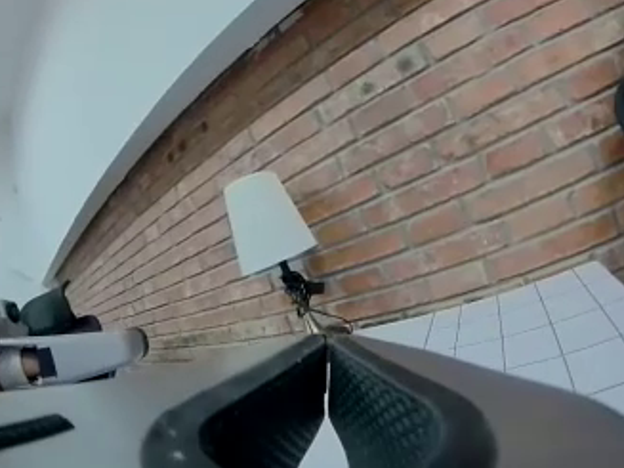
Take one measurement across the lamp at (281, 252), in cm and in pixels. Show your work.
Real size ≈ 14.7 cm
Edges: (240, 262), (316, 245)
Apparent size = sqrt((316 - 240)^2 + (262 - 245)^2) = 78 px
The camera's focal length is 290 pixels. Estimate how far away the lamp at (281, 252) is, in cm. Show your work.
Distance from the camera = focal length * real size / apparent size = 290 * 14.7 / 78 = 54.7 cm
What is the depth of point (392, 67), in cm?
52.2
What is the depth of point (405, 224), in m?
0.545
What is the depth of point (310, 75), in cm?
60.5
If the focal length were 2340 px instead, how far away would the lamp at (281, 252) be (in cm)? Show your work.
Distance from the camera = focal length * real size / apparent size = 2340 * 14.7 / 78 = 441.0 cm
